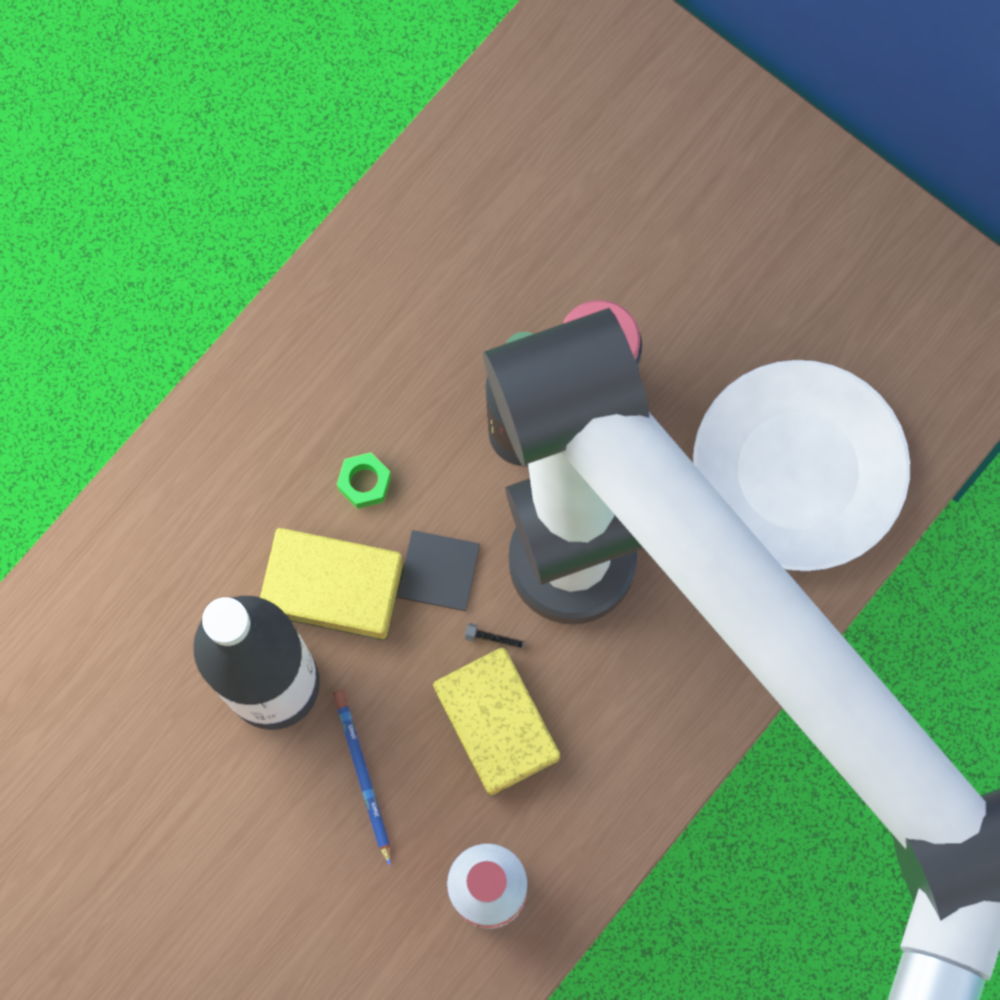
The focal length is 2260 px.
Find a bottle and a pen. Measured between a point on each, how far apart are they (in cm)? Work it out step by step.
Bottle: pixel (487, 886), depth ~ 166.7 cm
Pen: pixel (362, 773), depth ~ 180.0 cm
Difference in the image plane ~ 12.1 cm
Depth difference = 180.0 - 166.7 = 13.3 cm
Total distance = sqrt(difference in the image plane**2 + depth difference**2) = sqrt(12.1**2 + 13.3**2) = 18.0 cm
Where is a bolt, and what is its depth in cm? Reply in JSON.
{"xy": [492, 637], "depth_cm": 182.2}
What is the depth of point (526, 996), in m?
1.769
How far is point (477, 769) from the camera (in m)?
1.774
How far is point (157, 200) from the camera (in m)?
2.659
